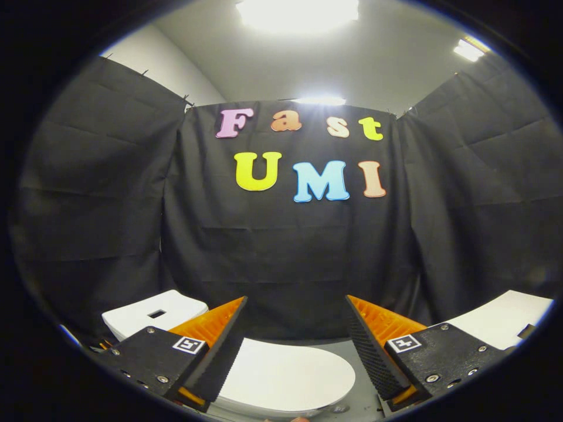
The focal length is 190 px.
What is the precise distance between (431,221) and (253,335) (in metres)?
1.455

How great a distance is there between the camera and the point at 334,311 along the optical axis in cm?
105.2

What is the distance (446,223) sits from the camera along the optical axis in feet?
2.513

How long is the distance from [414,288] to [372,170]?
94.8cm

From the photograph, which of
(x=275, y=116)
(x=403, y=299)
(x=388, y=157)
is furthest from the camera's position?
(x=275, y=116)

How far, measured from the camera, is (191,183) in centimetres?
120.4

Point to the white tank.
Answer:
[155, 313]

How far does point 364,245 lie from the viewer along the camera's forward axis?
110.8cm

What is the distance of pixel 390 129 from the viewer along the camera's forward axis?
128.7 centimetres

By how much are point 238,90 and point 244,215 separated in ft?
9.510

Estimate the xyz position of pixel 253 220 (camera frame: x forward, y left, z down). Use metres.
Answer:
(1.199, 0.176, 0.068)

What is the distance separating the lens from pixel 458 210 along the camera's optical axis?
2.260 feet

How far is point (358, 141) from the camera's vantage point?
1.284 m

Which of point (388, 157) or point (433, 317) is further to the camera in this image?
point (388, 157)

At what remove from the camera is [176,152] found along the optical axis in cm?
126.1

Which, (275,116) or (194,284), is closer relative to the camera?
(194,284)

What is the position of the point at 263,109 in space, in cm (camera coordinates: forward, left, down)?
(141.1, 17.3, -97.6)

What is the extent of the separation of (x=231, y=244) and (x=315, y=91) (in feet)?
10.007
